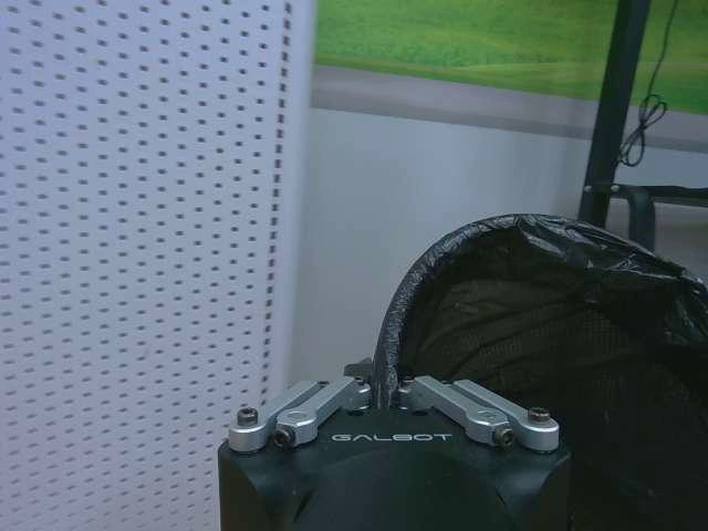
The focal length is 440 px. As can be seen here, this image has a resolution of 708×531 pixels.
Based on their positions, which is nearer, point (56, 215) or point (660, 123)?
point (56, 215)

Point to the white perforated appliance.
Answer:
(133, 254)

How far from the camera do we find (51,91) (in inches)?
15.39

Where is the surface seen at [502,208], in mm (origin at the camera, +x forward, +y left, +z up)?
(1006, -341, 150)

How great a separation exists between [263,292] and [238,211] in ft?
0.281

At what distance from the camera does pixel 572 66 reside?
0.969 metres

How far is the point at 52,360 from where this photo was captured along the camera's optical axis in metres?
0.436

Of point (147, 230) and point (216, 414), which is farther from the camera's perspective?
point (216, 414)

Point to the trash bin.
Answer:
(553, 365)

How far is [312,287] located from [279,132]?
591 mm

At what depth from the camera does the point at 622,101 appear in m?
0.855

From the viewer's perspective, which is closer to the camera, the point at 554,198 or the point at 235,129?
the point at 235,129

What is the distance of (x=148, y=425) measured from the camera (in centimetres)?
46.1

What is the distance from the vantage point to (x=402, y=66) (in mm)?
923

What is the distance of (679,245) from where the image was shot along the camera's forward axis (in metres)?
1.091

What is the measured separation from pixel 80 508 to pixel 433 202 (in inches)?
32.18

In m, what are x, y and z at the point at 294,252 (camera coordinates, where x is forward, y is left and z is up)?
(0.463, 0.064, 0.022)

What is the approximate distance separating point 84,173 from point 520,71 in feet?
2.950

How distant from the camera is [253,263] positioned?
1.453ft
